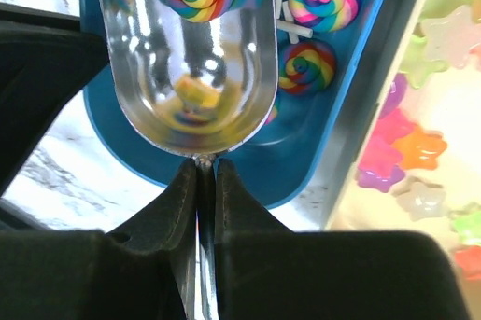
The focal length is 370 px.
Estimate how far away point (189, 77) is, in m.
0.137
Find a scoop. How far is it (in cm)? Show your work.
Pixel: (197, 83)
Opposite edges: (123, 111), (272, 102)
Size in pixels = √((272 − 123)² + (111 − 102)²) = 149 px
Actual size ≈ 5.4 cm
Depth = focal length × actual size ÷ size in pixels = 370 × 5.4 ÷ 149 = 13.4 cm
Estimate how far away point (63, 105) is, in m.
0.139
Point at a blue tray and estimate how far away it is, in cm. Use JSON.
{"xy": [277, 160], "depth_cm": 17.0}
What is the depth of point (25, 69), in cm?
11.7
